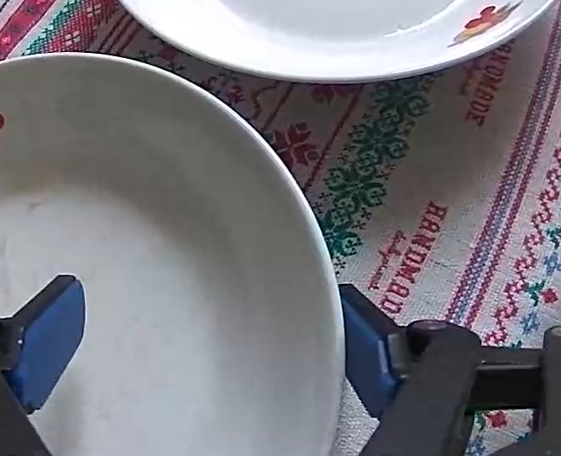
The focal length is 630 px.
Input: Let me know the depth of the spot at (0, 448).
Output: Around 61 mm.
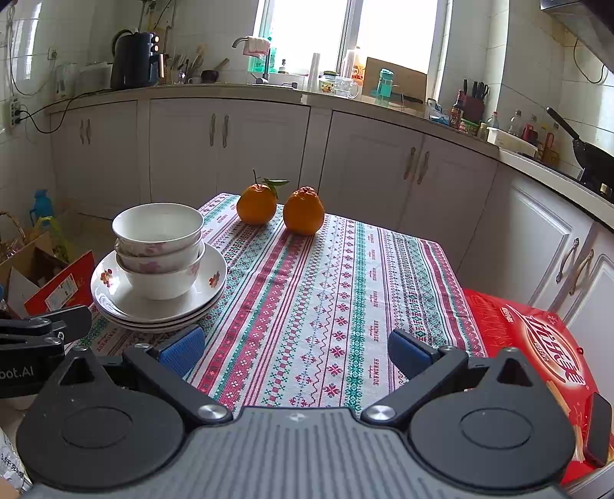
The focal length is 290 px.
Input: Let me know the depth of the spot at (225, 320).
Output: Around 344 mm.
